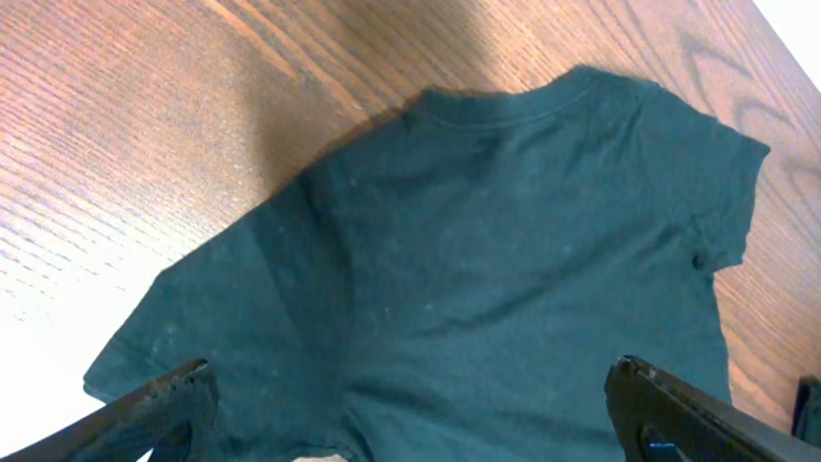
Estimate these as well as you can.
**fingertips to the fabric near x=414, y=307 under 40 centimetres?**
Yes.

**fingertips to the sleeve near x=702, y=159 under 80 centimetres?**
Yes.

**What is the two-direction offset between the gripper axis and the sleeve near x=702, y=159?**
Right: 28.2 centimetres; down: 4.2 centimetres.

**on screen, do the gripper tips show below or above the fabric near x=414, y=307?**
Below.

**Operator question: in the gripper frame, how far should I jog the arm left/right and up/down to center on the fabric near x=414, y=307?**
Right: 0.1 centimetres; down: 10.3 centimetres.

